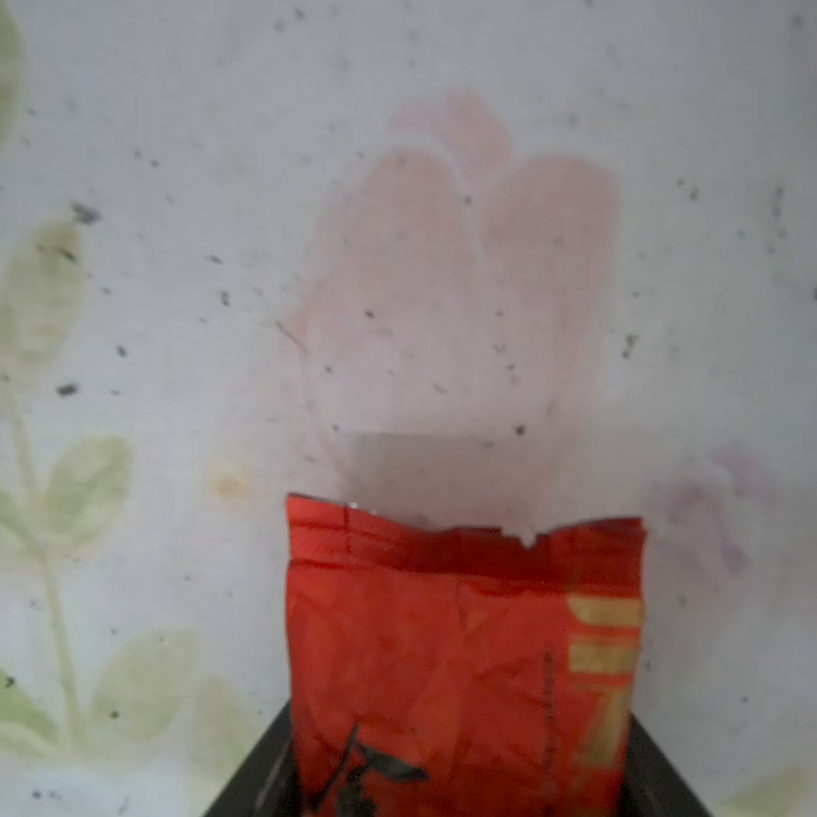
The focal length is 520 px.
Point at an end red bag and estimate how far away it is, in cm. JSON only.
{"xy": [461, 639], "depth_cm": 7.1}
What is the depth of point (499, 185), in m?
0.084
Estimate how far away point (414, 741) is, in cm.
7.1
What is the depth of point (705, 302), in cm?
8.7
